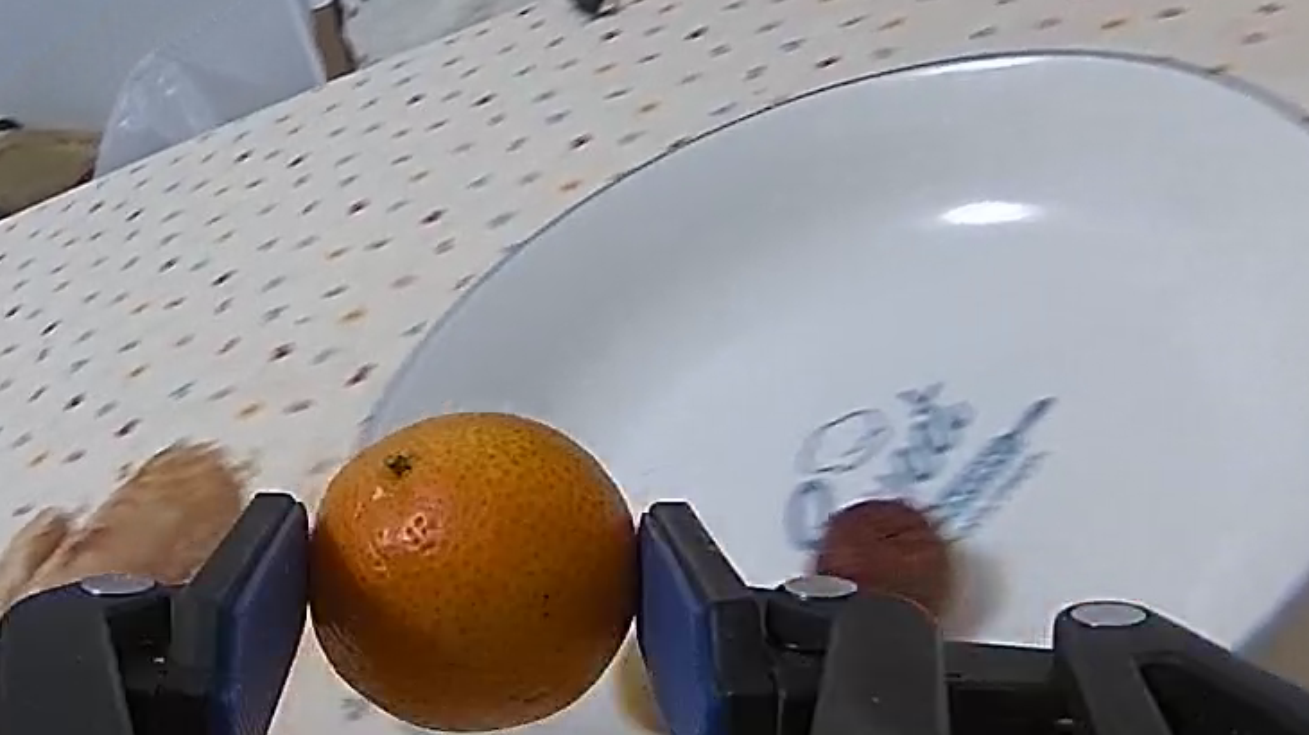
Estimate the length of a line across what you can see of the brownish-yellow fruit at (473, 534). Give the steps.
Actual span ≈ 3.3 cm
Edges: (473, 415), (473, 730)
Apparent span = 730 − 415 = 315 px
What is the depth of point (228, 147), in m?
0.607
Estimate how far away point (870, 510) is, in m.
0.209
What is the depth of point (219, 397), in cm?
40.1
